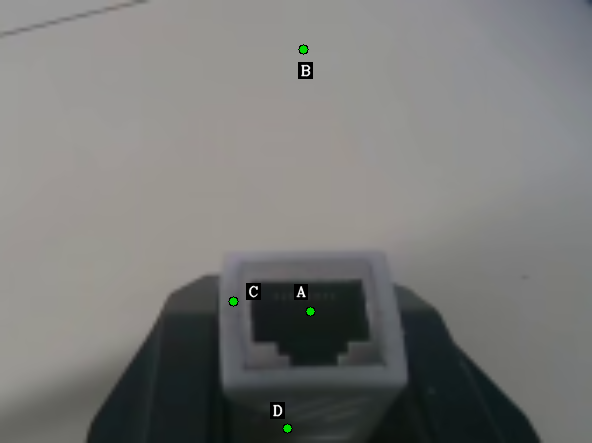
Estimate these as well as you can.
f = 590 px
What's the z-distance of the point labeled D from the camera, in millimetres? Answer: 72 mm
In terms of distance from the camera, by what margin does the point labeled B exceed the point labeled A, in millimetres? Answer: 78 mm
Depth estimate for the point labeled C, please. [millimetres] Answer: 70 mm
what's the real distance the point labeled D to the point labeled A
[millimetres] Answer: 15 mm
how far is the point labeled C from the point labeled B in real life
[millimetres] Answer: 95 mm
